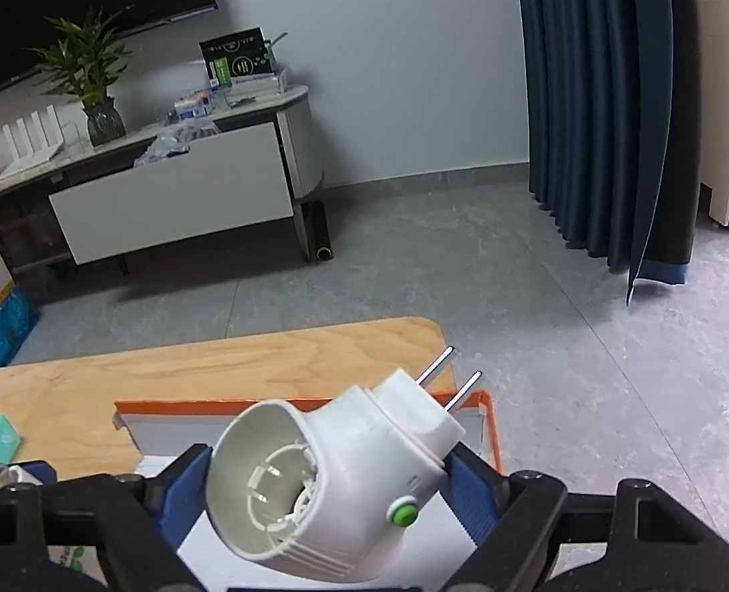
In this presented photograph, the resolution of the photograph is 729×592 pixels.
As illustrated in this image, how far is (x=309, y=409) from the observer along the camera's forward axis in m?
0.27

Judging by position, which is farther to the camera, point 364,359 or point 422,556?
point 364,359

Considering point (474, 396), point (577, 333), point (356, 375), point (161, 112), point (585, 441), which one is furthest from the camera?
point (161, 112)

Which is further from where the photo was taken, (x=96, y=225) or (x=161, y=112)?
(x=161, y=112)

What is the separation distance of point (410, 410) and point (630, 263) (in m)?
1.04

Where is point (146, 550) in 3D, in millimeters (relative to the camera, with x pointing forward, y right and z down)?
(63, -32, 38)

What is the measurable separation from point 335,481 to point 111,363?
1.242ft

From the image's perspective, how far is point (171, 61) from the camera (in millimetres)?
1349

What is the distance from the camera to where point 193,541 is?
24.3 centimetres

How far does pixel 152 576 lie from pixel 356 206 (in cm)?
161.7

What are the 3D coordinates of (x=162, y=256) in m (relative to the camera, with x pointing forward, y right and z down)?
(1.536, -0.654, -0.137)

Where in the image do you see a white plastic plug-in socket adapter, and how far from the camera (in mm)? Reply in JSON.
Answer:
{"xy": [328, 480], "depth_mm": 101}

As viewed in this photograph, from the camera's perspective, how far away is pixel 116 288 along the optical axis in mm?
1412

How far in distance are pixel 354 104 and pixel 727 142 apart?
115.8cm

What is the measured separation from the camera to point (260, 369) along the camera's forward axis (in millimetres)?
375

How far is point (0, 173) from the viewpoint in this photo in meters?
1.37

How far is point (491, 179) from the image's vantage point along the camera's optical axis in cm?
164.4

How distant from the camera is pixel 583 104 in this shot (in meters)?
1.04
